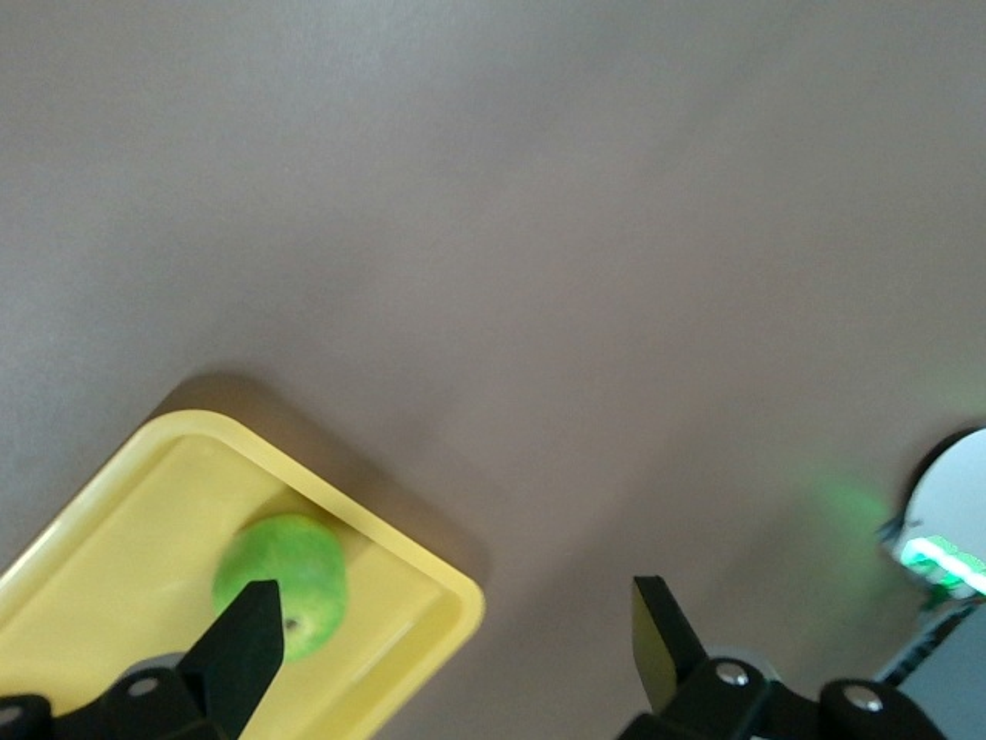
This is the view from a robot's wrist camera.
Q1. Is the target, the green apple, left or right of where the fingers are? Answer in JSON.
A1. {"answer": "left"}

